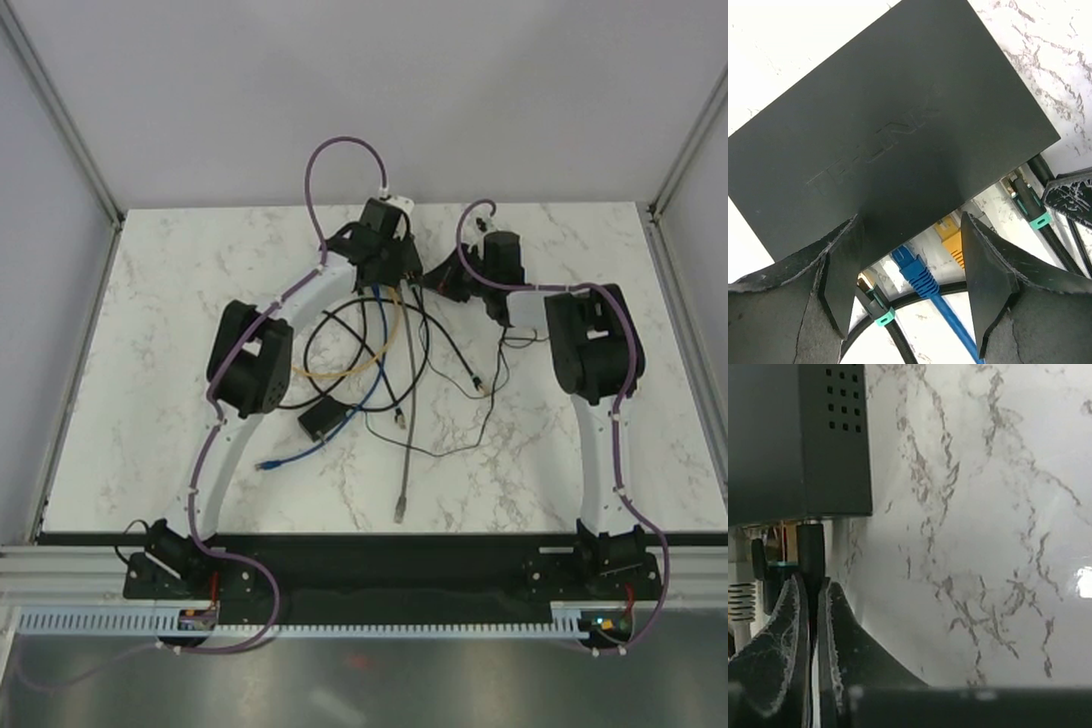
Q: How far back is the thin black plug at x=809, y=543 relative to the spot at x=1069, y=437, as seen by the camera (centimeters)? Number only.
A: 3.3
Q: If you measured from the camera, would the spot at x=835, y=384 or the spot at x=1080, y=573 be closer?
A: spot at x=1080, y=573
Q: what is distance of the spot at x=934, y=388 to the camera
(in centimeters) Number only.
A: 13.3
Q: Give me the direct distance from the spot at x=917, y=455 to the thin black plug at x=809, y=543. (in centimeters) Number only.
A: 3.9
